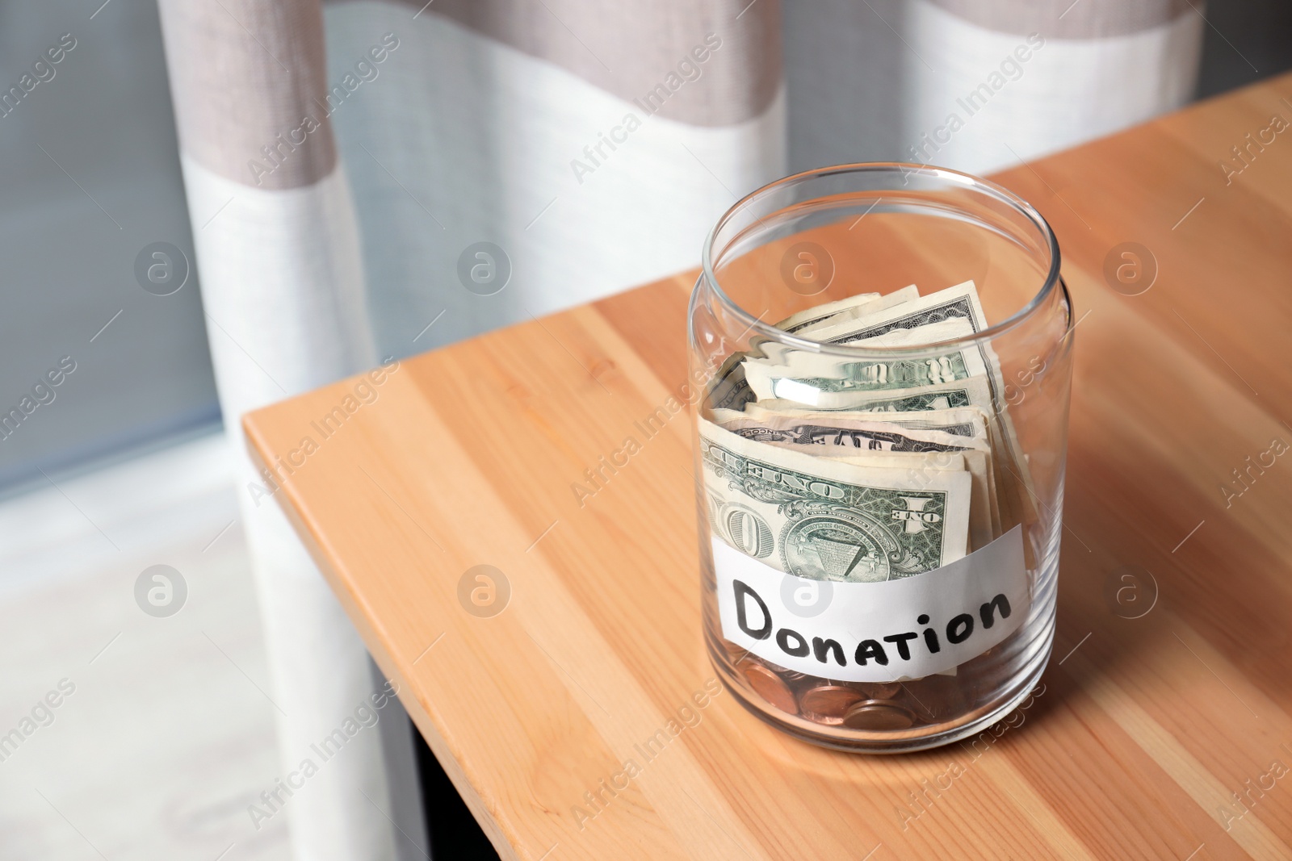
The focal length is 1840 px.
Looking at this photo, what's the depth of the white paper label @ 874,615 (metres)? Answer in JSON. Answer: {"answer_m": 0.533}
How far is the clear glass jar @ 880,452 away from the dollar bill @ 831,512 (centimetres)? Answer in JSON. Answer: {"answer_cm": 2.2}
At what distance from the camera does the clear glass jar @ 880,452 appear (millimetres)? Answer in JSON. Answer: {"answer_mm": 519}
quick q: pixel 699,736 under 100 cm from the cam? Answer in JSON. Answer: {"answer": true}
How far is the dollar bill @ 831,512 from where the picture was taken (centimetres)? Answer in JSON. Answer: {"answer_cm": 51.7}
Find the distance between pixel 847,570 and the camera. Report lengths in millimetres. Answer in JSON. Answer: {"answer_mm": 527}
